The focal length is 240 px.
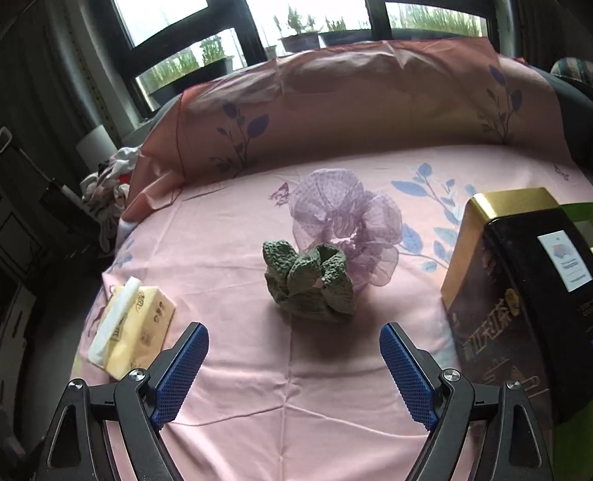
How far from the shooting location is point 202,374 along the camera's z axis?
0.216 metres

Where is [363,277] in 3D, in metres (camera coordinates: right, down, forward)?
(0.061, 0.033, 0.215)

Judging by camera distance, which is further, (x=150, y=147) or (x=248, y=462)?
(x=150, y=147)

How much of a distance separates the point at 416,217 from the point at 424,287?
10.3 centimetres

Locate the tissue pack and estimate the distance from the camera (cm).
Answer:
[134,330], 21.4 cm

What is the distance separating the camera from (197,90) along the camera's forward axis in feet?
1.535

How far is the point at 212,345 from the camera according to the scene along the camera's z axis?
9.40 inches

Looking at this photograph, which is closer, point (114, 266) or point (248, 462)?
point (248, 462)

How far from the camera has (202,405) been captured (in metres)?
0.191

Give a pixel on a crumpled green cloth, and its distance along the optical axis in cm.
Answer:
(309,282), 20.4 cm

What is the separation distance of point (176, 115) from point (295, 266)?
1.636 ft

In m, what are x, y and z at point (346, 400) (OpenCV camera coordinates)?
(0.042, 0.133, 0.170)

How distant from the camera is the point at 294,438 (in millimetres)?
155

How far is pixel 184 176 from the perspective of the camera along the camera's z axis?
0.533 m

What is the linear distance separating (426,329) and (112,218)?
28.87 inches

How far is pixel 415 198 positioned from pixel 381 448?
0.987 feet

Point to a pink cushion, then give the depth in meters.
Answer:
(356, 106), 0.411 meters

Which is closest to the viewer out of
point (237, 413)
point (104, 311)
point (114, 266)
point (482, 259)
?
point (482, 259)

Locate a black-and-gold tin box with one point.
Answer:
(531,304)

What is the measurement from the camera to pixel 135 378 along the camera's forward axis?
0.061m

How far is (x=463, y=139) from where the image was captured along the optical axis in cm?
38.7

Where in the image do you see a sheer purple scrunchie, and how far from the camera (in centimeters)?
(344, 221), 22.1 centimeters
